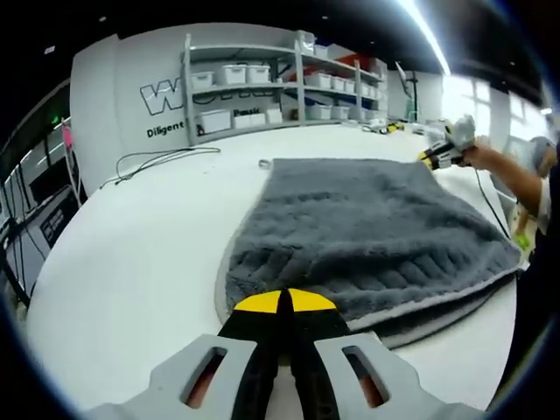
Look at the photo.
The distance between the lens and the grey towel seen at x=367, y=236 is 5.7 in.
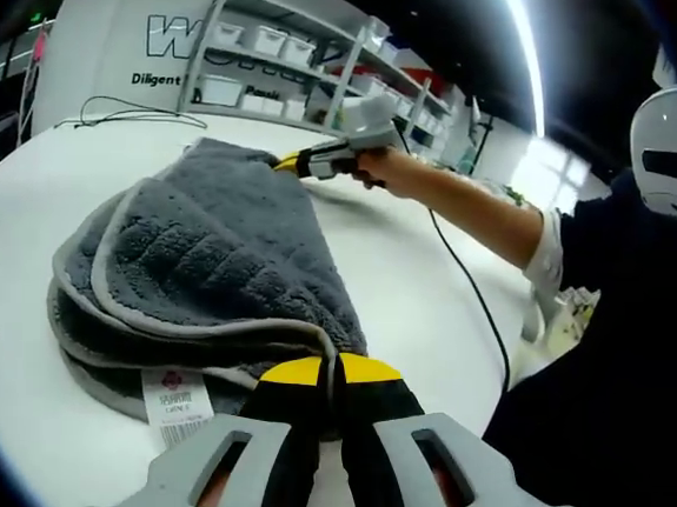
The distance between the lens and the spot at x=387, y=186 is 14.0 in.
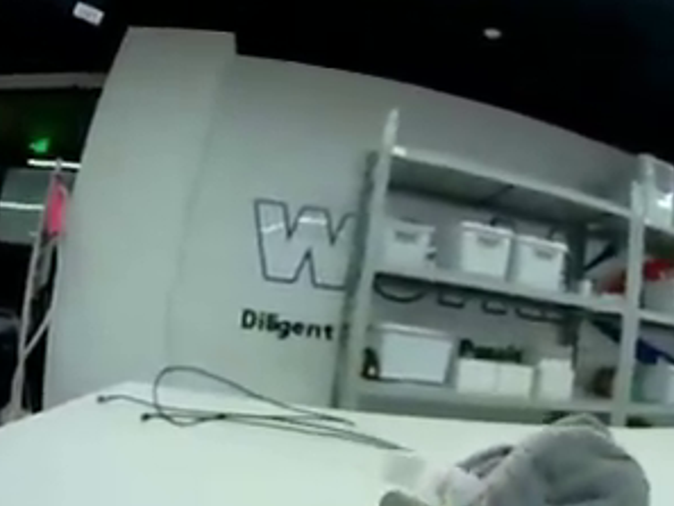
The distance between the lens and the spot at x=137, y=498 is 14.6 in.
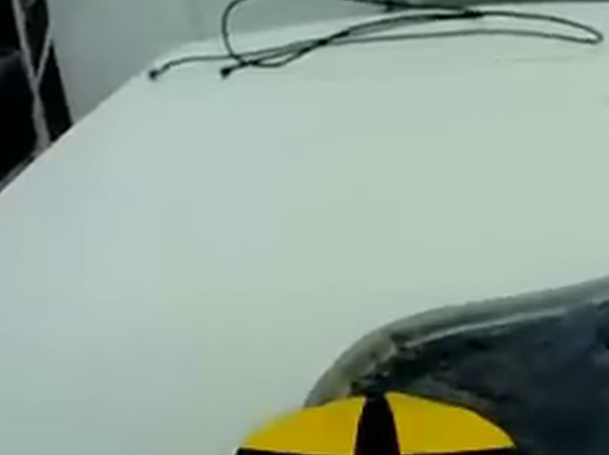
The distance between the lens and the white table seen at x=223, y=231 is 9.2 in.
